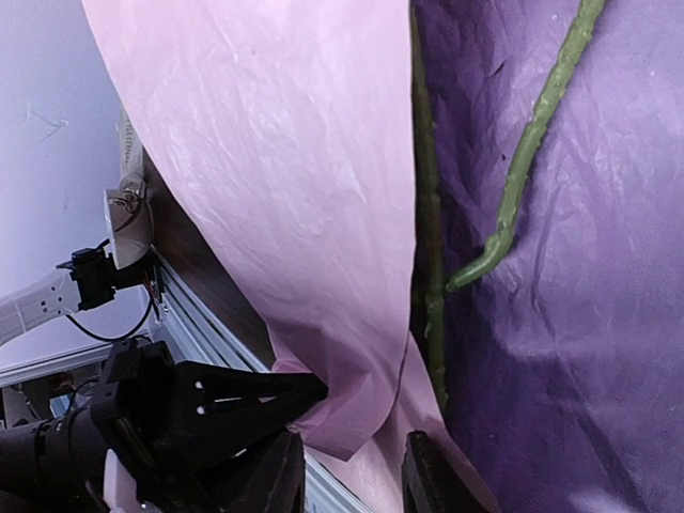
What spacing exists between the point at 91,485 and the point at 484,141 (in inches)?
8.95

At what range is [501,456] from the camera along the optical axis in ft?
0.339

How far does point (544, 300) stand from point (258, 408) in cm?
13.2

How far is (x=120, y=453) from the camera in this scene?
0.386 ft

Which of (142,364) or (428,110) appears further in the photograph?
(142,364)

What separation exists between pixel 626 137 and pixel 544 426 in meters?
0.084

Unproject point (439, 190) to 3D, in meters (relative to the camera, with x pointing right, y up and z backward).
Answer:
(0.028, 0.019, -0.105)

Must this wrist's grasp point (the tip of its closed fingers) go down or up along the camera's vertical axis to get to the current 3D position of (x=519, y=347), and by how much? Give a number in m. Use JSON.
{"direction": "up", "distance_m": 0.028}

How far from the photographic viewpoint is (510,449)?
100 millimetres

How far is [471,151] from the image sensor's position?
94 mm

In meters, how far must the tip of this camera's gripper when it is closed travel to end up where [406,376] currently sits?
0.028

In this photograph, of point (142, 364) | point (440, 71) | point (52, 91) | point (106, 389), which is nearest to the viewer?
point (440, 71)

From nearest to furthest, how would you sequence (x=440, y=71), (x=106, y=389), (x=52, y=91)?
(x=440, y=71)
(x=106, y=389)
(x=52, y=91)

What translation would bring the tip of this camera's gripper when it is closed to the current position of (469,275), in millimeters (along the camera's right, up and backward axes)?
(33, 49, -6)

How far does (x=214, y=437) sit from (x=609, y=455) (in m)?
0.150

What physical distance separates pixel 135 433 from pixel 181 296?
298 mm

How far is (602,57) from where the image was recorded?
60 millimetres

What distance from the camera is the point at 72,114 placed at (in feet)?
1.766

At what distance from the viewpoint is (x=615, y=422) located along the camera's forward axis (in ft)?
0.237

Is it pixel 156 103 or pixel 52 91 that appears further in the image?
pixel 52 91

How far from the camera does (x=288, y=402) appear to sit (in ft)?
0.535

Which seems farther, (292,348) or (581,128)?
(292,348)

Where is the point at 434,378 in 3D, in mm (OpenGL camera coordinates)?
(29, -41, -112)

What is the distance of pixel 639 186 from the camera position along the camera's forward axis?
6.2 centimetres

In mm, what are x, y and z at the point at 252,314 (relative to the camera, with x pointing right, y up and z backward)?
(-65, -41, -242)

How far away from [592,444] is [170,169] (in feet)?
0.551

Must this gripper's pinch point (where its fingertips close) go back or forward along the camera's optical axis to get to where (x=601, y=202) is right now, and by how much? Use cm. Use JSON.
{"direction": "back", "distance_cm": 2.2}
